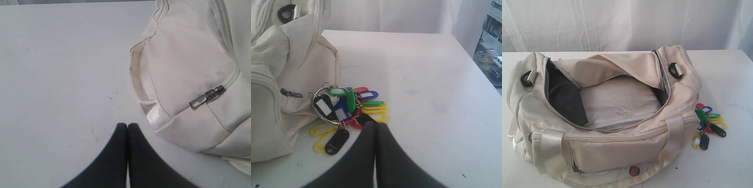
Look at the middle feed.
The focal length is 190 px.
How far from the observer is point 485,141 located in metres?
0.313

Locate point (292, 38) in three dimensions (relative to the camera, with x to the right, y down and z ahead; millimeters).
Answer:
(-101, -58, 234)

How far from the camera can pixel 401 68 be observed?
494 millimetres

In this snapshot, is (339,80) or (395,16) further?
(395,16)

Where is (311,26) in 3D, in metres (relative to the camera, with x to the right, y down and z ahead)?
(-0.088, -0.081, 0.265)

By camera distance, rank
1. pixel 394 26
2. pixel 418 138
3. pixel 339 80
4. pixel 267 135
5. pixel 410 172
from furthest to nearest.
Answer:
pixel 394 26, pixel 339 80, pixel 418 138, pixel 267 135, pixel 410 172

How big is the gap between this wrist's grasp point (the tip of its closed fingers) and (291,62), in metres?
0.172

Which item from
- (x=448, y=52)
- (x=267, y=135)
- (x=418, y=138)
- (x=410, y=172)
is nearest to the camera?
(x=410, y=172)

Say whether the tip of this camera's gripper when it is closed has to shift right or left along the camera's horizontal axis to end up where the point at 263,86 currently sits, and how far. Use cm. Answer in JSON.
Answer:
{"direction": "left", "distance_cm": 11.5}

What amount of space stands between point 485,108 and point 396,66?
21.9 cm

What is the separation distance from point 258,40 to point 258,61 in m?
0.034

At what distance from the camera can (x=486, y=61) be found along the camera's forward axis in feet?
6.159

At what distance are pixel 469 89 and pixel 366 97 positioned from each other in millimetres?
227

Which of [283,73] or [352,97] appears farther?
[352,97]

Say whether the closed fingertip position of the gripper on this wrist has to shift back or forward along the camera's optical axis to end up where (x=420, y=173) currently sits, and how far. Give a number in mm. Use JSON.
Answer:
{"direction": "back", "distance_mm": 52}

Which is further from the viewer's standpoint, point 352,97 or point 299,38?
point 352,97

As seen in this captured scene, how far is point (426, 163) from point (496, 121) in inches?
6.49

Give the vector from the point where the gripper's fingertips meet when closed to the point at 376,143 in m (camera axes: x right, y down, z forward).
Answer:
(0.001, -0.004, -0.026)

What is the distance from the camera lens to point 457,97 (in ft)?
1.322

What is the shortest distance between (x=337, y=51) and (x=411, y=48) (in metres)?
0.225

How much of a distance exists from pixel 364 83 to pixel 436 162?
8.85 inches

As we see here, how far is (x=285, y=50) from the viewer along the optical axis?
0.229 metres

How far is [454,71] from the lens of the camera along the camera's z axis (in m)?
0.484

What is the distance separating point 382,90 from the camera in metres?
0.418

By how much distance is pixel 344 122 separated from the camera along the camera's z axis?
331mm

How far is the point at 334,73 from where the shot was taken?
421 mm

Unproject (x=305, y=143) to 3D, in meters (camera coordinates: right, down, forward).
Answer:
(-0.111, 0.090, 0.305)
